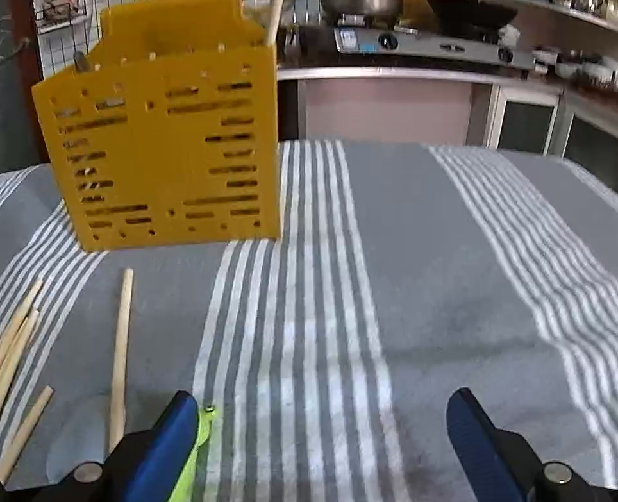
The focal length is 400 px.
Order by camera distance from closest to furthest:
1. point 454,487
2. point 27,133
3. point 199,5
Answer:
point 454,487, point 199,5, point 27,133

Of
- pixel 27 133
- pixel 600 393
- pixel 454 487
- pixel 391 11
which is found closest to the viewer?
pixel 454 487

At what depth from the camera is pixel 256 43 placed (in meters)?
0.253

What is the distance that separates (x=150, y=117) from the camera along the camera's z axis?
21.0 cm

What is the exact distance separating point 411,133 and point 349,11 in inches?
16.03

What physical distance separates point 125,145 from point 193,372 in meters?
0.143

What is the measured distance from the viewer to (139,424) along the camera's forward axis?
148mm

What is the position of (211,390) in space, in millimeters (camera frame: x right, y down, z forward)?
(-44, 61, 165)

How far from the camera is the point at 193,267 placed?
24.1 centimetres

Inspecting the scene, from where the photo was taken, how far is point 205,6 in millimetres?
235

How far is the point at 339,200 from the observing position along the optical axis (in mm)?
302

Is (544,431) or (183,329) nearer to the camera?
(544,431)

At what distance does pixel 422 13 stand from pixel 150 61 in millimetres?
1503

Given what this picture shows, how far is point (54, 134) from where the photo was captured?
0.205 m

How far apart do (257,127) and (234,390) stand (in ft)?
0.477

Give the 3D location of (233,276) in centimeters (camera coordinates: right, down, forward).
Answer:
(-4.5, 1.5, 23.2)

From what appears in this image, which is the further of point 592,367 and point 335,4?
point 335,4

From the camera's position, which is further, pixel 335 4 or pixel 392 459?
pixel 335 4

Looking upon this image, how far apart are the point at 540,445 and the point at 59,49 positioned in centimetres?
159.9

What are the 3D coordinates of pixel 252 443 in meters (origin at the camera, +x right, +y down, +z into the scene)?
(-0.023, 0.076, 0.144)

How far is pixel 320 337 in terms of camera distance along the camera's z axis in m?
0.190

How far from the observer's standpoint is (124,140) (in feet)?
0.707

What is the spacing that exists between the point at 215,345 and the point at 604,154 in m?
1.325
